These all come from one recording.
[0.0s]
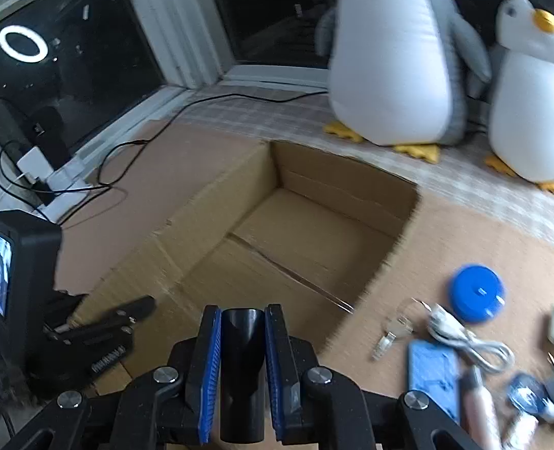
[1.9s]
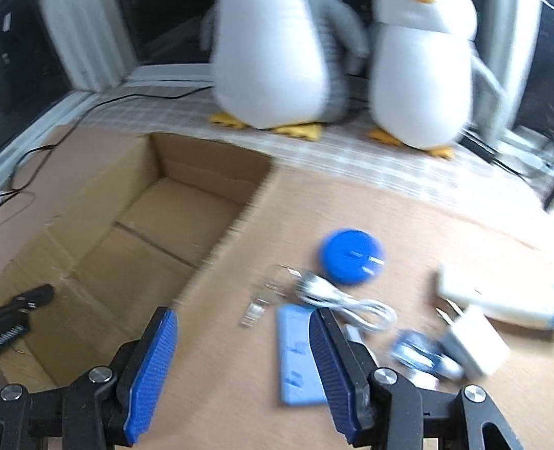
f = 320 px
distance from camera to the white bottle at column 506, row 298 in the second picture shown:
198mm
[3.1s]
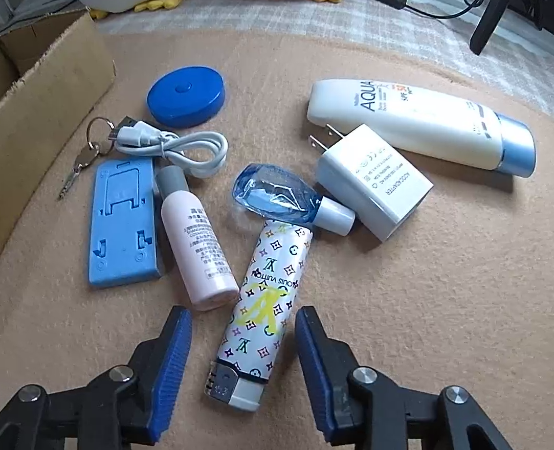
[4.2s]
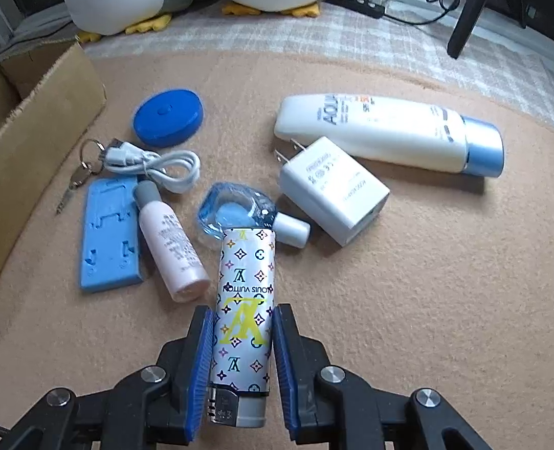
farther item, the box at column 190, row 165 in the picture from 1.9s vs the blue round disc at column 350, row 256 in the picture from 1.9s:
The box
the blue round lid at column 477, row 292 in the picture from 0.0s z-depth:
212mm
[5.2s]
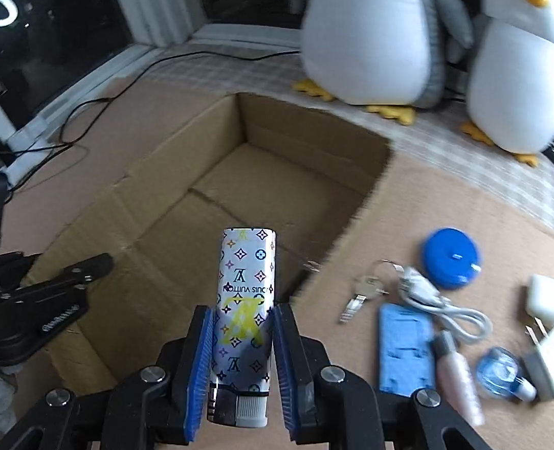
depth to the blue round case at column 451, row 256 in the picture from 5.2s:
216mm
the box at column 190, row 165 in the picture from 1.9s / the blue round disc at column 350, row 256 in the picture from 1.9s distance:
185mm
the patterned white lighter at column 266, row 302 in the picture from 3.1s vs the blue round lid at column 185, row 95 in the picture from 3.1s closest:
The patterned white lighter
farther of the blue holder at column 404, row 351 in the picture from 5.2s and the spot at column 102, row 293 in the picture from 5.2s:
The spot at column 102, row 293 in the picture from 5.2s
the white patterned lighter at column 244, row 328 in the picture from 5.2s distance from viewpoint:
110mm
